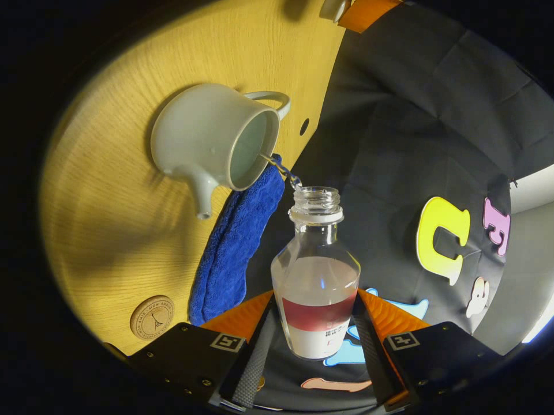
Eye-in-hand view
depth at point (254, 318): 9.2 centimetres
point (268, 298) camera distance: 12.0 centimetres
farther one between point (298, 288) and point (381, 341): point (298, 288)
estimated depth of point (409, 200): 49.6 centimetres
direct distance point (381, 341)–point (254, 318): 7.2 centimetres
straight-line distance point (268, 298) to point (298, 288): 4.0 centimetres
